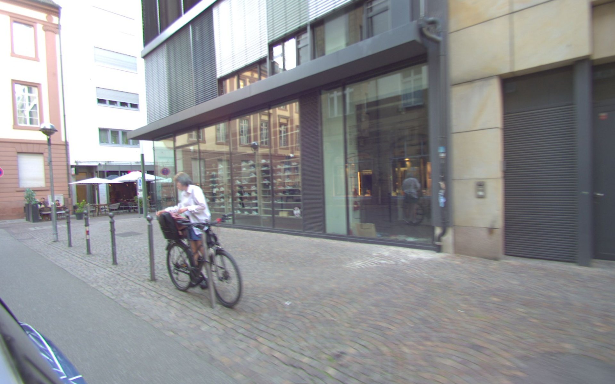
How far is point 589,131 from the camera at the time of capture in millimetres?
4769

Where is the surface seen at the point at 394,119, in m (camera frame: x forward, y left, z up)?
(11.87, -3.39, 2.58)

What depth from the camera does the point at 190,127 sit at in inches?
488

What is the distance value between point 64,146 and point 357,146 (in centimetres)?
2219

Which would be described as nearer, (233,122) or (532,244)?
(532,244)

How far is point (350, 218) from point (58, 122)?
22.9 metres

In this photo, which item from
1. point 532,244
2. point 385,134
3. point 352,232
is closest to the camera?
point 532,244

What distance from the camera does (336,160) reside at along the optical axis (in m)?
8.26

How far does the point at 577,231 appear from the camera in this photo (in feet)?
16.4

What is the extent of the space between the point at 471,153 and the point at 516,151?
687mm

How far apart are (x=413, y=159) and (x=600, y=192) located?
6602mm

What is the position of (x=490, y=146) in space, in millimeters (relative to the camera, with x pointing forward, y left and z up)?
(5515, -3234, 748)

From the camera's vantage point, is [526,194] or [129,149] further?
[129,149]

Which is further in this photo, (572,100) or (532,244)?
(532,244)

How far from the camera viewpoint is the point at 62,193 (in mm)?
21537

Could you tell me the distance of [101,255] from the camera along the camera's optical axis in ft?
25.4

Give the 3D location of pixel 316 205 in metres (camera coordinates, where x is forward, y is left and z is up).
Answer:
(8.28, -0.37, -0.38)

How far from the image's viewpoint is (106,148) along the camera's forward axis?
77.3 ft

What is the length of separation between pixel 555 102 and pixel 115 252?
9.69m

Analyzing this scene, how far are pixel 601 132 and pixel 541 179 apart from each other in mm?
1056

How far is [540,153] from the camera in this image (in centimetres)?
528

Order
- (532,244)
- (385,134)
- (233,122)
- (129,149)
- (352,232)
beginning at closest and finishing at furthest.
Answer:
1. (532,244)
2. (352,232)
3. (233,122)
4. (385,134)
5. (129,149)

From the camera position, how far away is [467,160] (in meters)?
5.77
